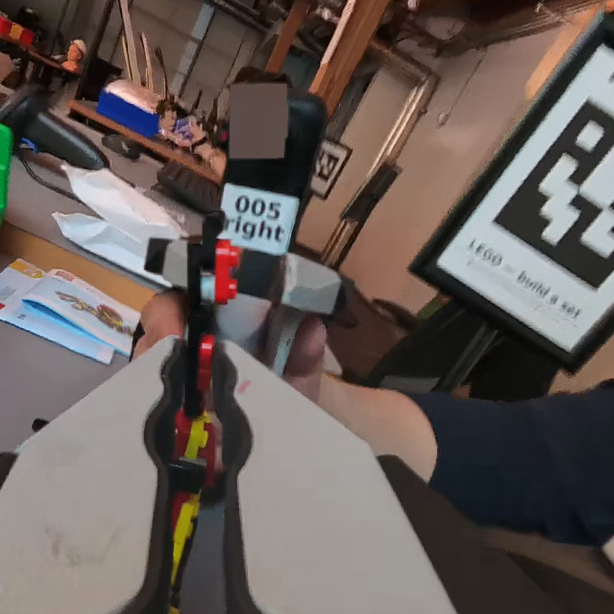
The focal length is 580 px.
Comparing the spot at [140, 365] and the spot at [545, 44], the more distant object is the spot at [545, 44].
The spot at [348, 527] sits 8cm from the camera.
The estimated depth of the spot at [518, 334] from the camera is 78cm.
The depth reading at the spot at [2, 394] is 28cm.
